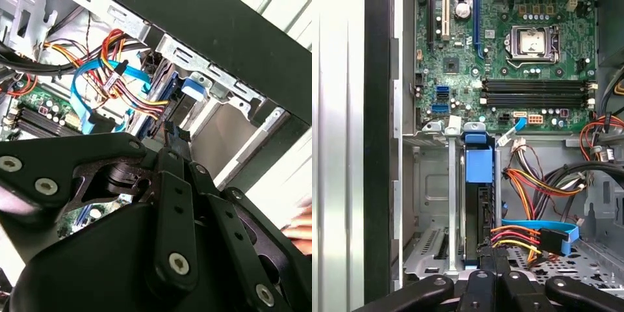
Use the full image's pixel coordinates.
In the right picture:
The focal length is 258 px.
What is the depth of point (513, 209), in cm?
35.9
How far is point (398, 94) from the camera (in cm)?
19.6
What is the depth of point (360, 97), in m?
0.363
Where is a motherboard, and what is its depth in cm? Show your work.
Location: (526, 59)
Edge pixels: (416, 66), (595, 66)
Size in the image = 595 - 416 = 179 px
Physical size ≈ 24.6 cm
Depth = focal length * physical size / size in the image = 258 * 24.6 / 179 = 35.5 cm
